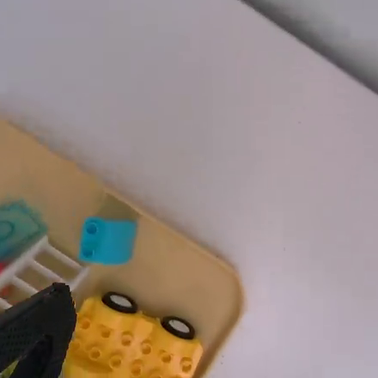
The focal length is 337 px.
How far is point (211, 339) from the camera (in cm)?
27.6
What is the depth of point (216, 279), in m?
0.28
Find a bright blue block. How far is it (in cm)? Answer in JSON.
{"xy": [108, 240], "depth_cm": 24.6}
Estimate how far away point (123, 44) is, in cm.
28.6
